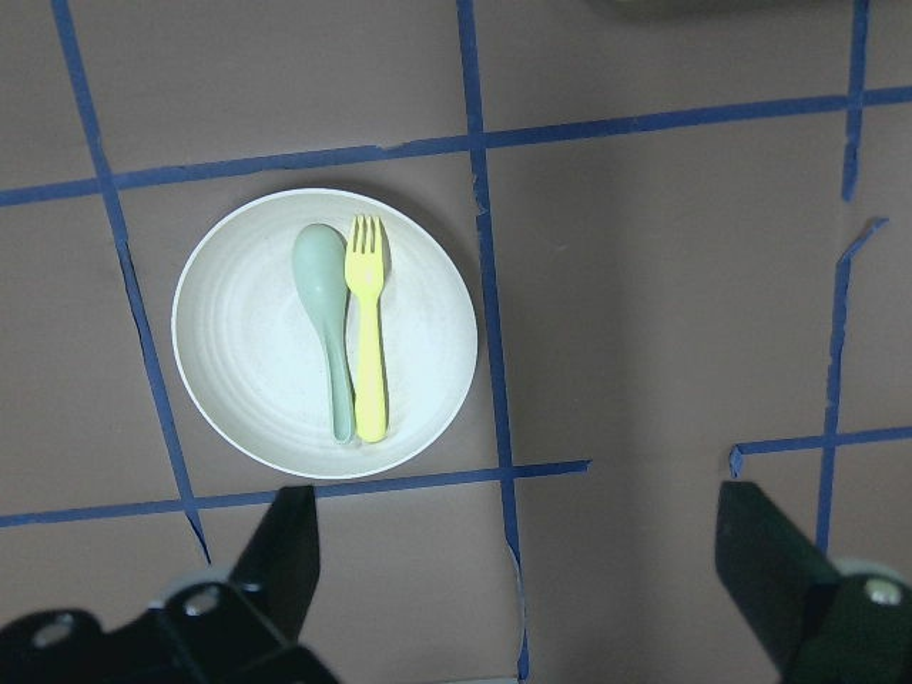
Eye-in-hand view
In the picture, is moving to the plate @ (248, 355) from the centre a move away from or towards the left edge?
towards
Say the plate @ (248, 355) is blown leftward. Does it drift toward the middle or the edge of the image?
the edge
